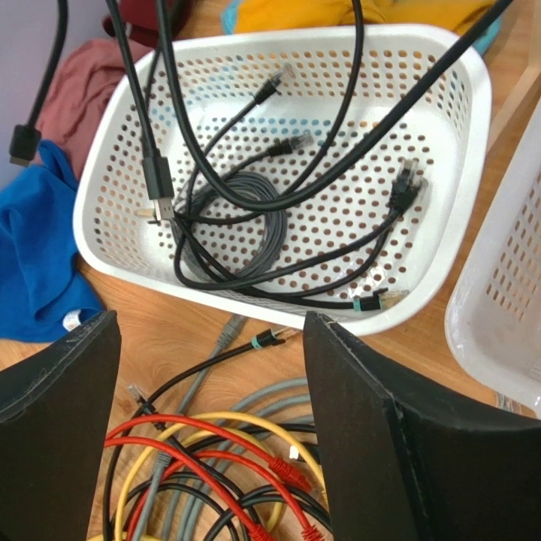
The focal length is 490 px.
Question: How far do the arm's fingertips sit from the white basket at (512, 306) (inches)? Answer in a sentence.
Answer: The separation between the fingertips and the white basket at (512, 306) measures 10.4 in.

